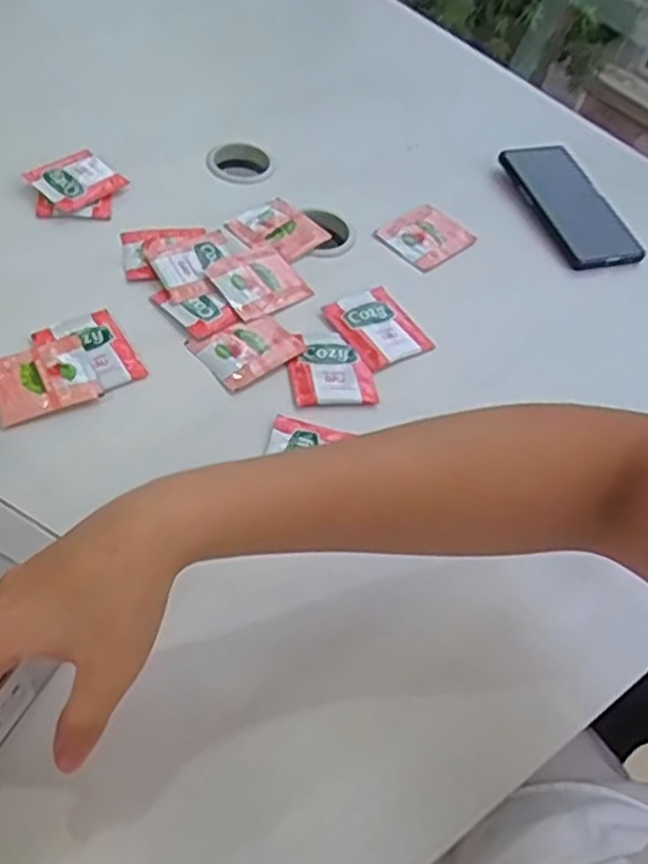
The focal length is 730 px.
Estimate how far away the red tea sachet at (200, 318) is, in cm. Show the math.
Edges: (151, 297), (239, 319)
Real span: about 7.4 cm
Span in the image = sqrt((239 - 151)^2 + (319 - 297)^2) = 91 px
Distance from the camera = focal length * real span / span in the image = 730 * 7.4 / 91 = 59.4 cm
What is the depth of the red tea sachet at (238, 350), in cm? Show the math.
Edges: (205, 367), (299, 335)
Real span: about 7.8 cm
Span in the image = sqrt((299 - 205)^2 + (367 - 335)^2) = 99 px
Distance from the camera = focal length * real span / span in the image = 730 * 7.8 / 99 = 57.5 cm
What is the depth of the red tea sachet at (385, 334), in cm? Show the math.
Edges: (322, 308), (434, 347)
Real span: about 9.8 cm
Span in the image = sqrt((434 - 322)^2 + (347 - 308)^2) = 119 px
Distance from the camera = focal length * real span / span in the image = 730 * 9.8 / 119 = 60.1 cm
